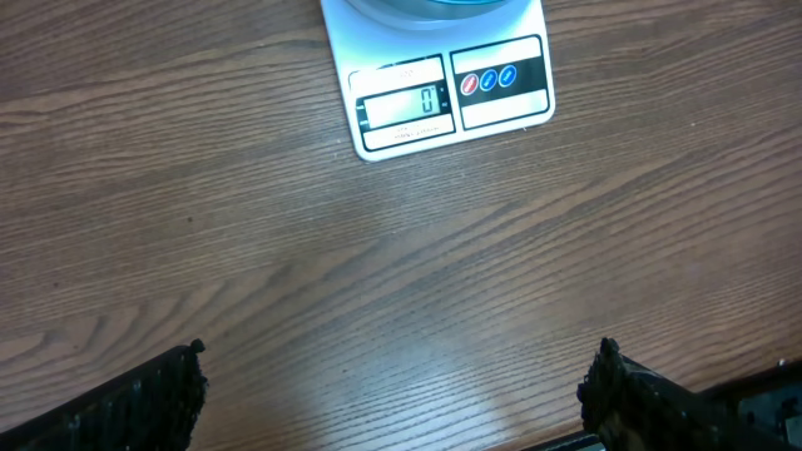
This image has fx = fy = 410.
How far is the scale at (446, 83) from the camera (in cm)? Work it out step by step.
Real span ≈ 15.2 cm
Edges: (340, 82), (547, 36)
Span in the image = sqrt((547 - 340)^2 + (82 - 36)^2) = 212 px
Depth = focal length * real span / span in the image = 410 * 15.2 / 212 = 29.4 cm
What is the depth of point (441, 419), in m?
0.334
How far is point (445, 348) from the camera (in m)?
0.328
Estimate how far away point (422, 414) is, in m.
0.332
